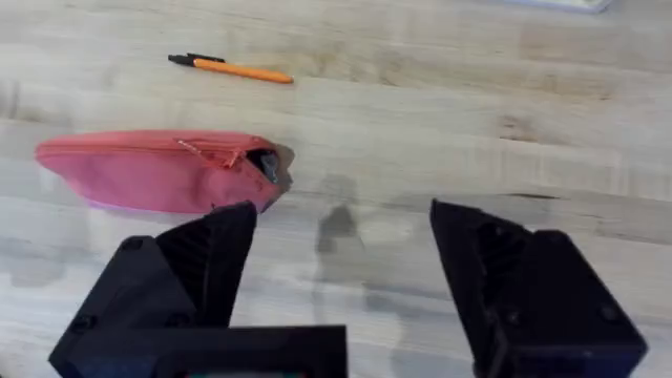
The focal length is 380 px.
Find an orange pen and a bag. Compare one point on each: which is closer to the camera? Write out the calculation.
Orange pen: pixel (196, 61), depth ~ 43.7 cm
Bag: pixel (175, 171), depth ~ 35.9 cm
Compare the depths: 35.9 < 43.7
Answer: bag
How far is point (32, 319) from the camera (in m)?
0.432
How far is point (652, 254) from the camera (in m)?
0.396
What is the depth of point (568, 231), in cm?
40.3
